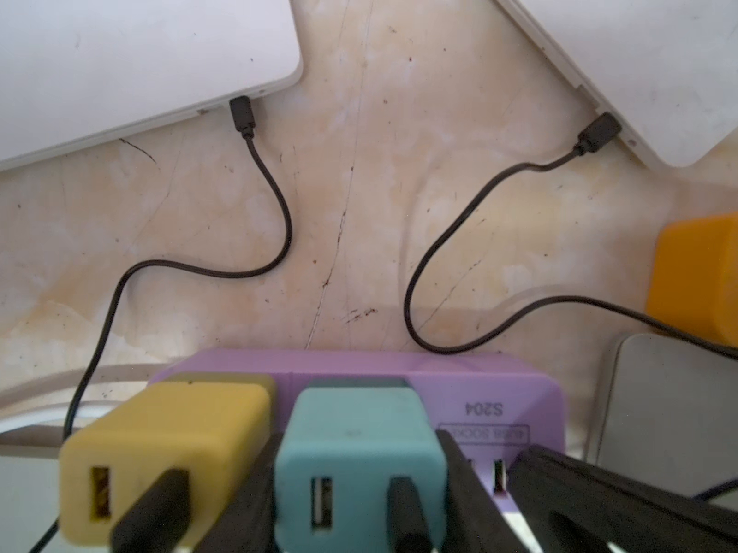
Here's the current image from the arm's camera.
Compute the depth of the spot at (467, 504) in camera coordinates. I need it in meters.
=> The camera is 0.069 meters from the spot at (467, 504).
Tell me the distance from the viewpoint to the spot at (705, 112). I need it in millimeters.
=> About 136 millimeters.
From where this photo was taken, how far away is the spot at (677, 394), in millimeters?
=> It's 136 millimeters away.
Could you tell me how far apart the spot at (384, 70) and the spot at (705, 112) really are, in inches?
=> Around 5.4 inches.
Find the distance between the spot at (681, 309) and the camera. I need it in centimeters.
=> Depth: 13.3 centimeters.
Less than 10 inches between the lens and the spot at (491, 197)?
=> yes
